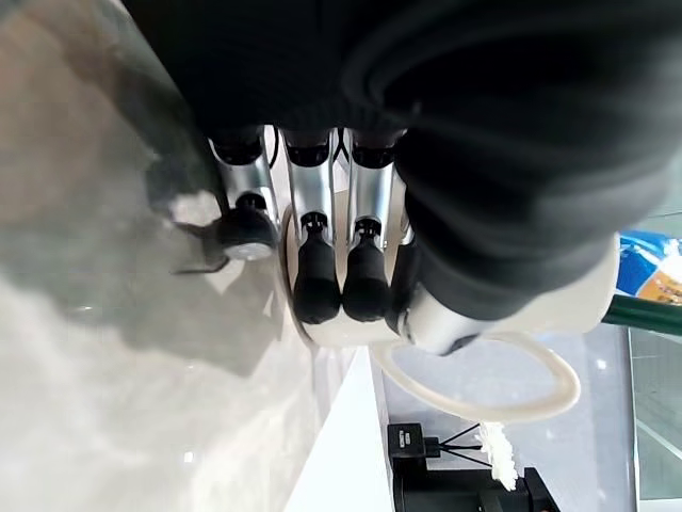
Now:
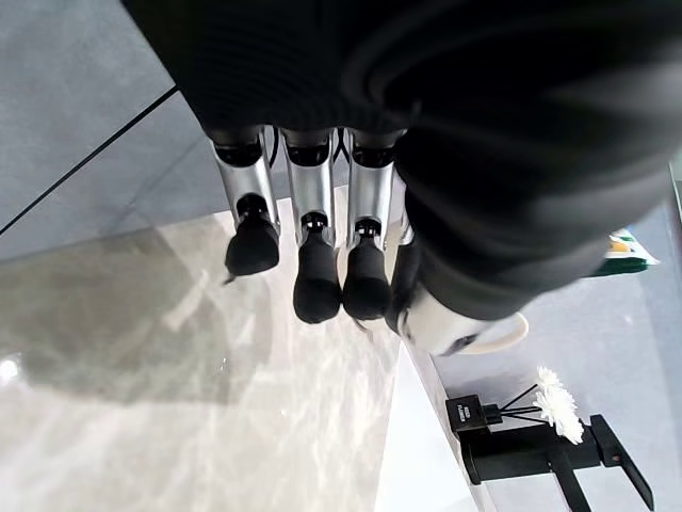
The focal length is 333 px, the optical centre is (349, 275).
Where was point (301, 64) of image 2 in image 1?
on the gripper
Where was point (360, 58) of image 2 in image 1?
on the gripper
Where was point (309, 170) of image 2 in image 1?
on the gripper
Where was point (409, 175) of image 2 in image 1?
on the gripper
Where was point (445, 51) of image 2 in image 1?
on the gripper
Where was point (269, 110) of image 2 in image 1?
on the gripper
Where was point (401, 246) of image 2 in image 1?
on the gripper
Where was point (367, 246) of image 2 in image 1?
on the gripper
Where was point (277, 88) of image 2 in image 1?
on the gripper
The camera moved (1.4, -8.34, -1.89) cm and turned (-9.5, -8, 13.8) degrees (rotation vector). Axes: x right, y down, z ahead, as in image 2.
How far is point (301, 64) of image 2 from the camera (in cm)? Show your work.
Same point in image 1: it moves with the camera, so can't triangulate
Depth ≈ 5.5 cm
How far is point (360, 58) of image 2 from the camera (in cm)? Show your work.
Same point in image 1: it moves with the camera, so can't triangulate
Depth ≈ 5.0 cm
